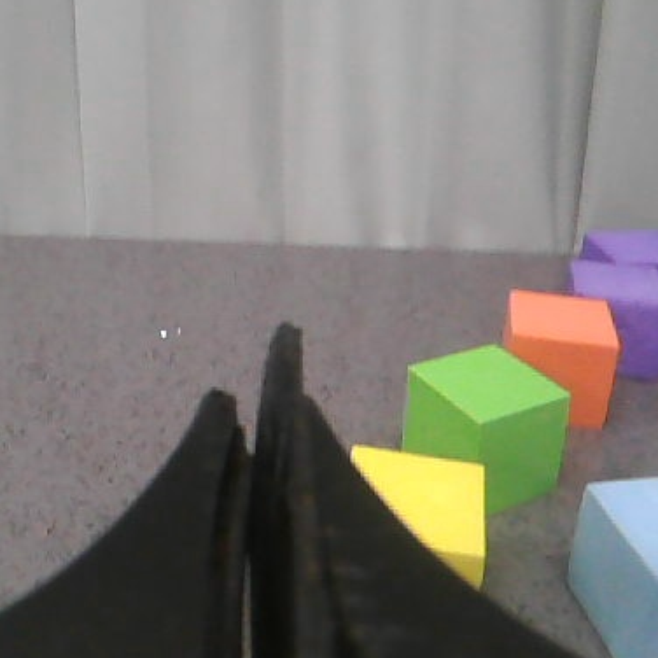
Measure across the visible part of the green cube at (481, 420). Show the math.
Physical size ≈ 9.4 cm
Opposite edges: (408, 372), (557, 471)
Apparent size = √((557 - 408)² + (471 - 372)²) = 179 px
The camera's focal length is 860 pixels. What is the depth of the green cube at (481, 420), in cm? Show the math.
Depth = focal length × physical size / apparent size = 860 × 9.4 / 179 = 45.2 cm
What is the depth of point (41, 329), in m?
0.64
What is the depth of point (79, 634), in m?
0.06
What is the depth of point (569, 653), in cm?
6.4
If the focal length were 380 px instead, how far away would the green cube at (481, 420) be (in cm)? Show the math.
Depth = focal length × physical size / apparent size = 380 × 9.4 / 179 = 20.0 cm
